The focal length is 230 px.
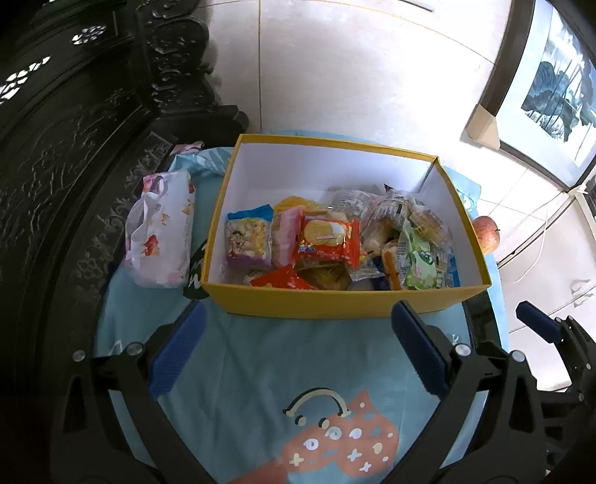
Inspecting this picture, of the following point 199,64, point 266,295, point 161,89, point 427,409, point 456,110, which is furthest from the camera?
point 456,110

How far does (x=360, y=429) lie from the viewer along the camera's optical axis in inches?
8.41

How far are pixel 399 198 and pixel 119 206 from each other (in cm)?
41.6

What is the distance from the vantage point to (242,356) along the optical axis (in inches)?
10.27

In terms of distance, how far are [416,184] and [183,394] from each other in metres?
0.50

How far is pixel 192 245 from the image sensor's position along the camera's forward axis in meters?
0.33

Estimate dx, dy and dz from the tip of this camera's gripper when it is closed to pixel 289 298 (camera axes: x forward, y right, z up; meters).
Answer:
(0.071, -0.007, -0.018)

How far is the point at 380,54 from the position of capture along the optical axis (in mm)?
304

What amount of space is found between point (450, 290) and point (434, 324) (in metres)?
0.14

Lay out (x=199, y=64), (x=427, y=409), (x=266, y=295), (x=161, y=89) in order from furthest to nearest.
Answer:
1. (x=161, y=89)
2. (x=199, y=64)
3. (x=427, y=409)
4. (x=266, y=295)

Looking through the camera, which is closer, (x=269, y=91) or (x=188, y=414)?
(x=188, y=414)

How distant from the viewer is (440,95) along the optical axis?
0.34 m

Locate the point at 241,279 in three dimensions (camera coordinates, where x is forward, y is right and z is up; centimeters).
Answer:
(28.0, -7.2, -5.1)

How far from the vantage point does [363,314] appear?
0.26 metres

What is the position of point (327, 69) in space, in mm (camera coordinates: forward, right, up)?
(346, 56, 320)

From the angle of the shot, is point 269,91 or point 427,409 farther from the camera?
point 269,91

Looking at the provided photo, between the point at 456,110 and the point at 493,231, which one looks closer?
the point at 493,231

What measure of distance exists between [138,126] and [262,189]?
0.915 ft

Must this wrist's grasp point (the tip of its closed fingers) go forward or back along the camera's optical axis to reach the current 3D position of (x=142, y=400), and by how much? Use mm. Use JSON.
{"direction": "back", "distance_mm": 89}

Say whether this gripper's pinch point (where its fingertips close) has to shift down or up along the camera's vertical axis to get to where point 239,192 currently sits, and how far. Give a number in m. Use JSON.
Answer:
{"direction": "up", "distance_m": 0.105}

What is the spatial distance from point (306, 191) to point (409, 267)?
0.765 feet

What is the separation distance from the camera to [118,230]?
270 millimetres

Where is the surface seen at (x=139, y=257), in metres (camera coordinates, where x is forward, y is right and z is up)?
(0.256, -0.213, -0.026)

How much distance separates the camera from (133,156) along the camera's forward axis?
0.31 metres

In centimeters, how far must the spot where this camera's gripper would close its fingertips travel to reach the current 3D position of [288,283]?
10.9

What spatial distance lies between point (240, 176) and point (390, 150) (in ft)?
0.77

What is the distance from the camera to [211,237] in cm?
21.3
